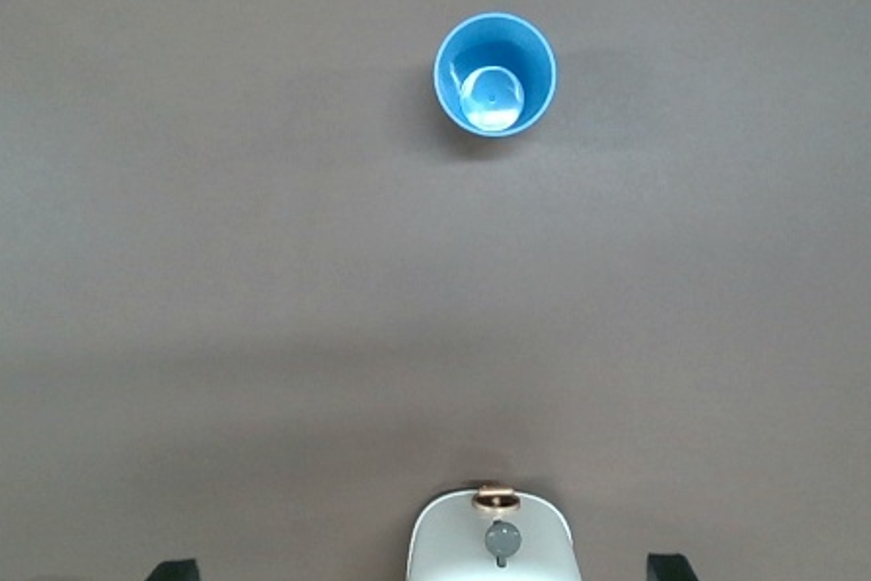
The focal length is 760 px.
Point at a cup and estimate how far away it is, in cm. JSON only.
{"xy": [493, 63], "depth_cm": 59.9}
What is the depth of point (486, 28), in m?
0.533
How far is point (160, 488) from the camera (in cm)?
66.2
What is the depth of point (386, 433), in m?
0.653
